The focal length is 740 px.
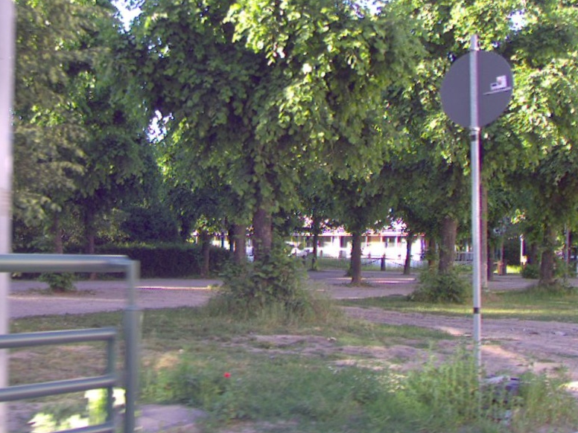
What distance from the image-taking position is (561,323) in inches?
602

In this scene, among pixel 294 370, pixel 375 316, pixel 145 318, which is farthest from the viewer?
pixel 375 316

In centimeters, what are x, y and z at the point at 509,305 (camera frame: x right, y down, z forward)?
(501, 205, 1904)

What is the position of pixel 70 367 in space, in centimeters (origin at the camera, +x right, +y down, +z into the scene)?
(-224, 151, 737)

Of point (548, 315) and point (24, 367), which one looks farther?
point (548, 315)

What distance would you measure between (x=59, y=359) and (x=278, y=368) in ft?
7.64

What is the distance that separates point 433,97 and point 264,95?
7721 millimetres

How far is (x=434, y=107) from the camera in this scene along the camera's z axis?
64.6ft

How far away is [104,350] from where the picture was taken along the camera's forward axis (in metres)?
8.23

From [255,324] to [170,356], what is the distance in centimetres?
406

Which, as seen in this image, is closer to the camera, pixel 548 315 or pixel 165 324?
pixel 165 324

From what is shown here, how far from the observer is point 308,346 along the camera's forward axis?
33.8 feet

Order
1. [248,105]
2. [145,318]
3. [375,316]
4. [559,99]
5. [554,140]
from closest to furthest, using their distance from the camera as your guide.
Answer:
[145,318]
[248,105]
[375,316]
[559,99]
[554,140]

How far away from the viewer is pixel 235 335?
10737 millimetres

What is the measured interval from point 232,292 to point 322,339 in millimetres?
3228

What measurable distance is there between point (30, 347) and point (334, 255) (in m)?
64.2

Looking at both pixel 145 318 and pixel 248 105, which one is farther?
pixel 248 105

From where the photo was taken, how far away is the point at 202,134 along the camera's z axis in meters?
15.8

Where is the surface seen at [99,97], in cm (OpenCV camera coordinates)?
(-478, -293, 1844)

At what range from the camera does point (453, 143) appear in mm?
18303

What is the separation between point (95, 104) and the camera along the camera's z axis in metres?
18.4

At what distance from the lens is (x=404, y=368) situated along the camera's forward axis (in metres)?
8.30

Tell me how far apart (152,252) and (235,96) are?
24273 mm
